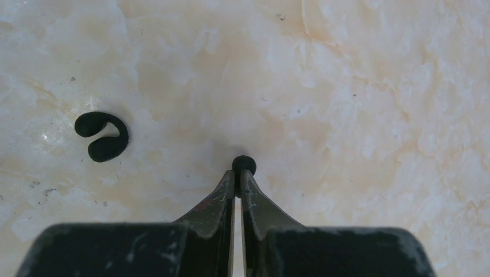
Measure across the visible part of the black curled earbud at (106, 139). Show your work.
Physical size ≈ 2.6 cm
Endpoints: (91, 112), (116, 156)
Size in pixels = sqrt((116 - 91)^2 + (156 - 112)^2) = 51 px
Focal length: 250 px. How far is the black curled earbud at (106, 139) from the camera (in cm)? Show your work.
Depth = focal length * physical size / size in pixels = 250 * 2.6 / 51 = 12.7 cm
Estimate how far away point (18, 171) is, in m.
0.13
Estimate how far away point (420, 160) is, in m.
0.25
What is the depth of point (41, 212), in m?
0.13
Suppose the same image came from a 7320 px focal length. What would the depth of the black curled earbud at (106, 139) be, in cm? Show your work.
Depth = focal length * physical size / size in pixels = 7320 * 2.6 / 51 = 373.2 cm
